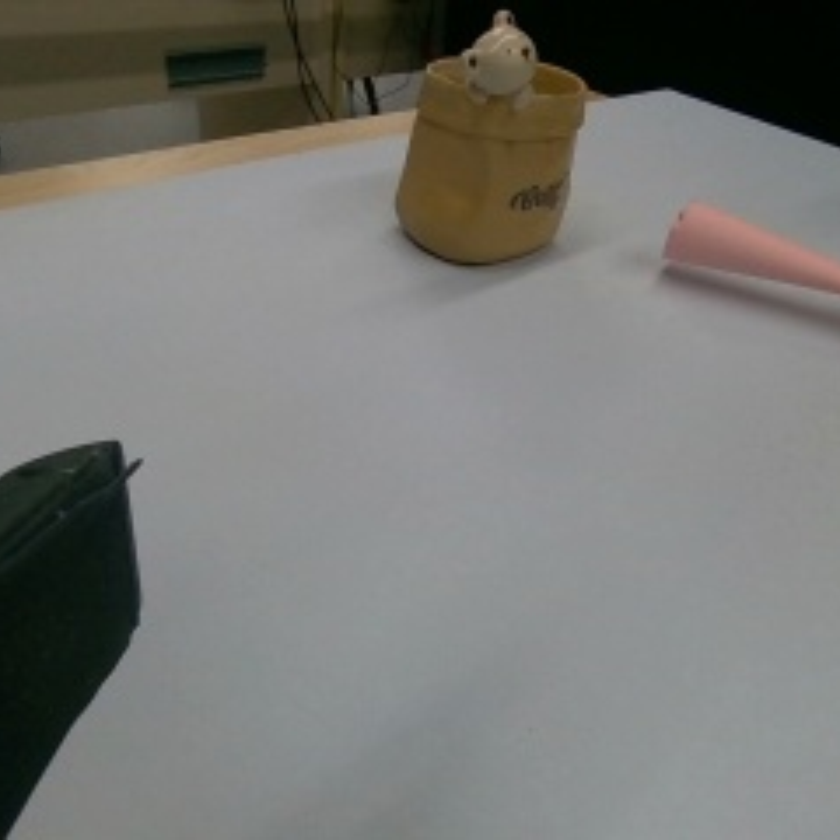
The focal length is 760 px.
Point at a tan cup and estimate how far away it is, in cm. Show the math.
Pixel: (488, 166)
Endpoints: (410, 144), (568, 176)
Apparent size = √((568 − 410)² + (176 − 144)²) = 161 px
Physical size ≈ 7.5 cm
Depth = focal length × physical size / apparent size = 760 × 7.5 / 161 = 35.4 cm
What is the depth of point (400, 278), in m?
0.346
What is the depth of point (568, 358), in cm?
30.6
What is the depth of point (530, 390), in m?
0.285
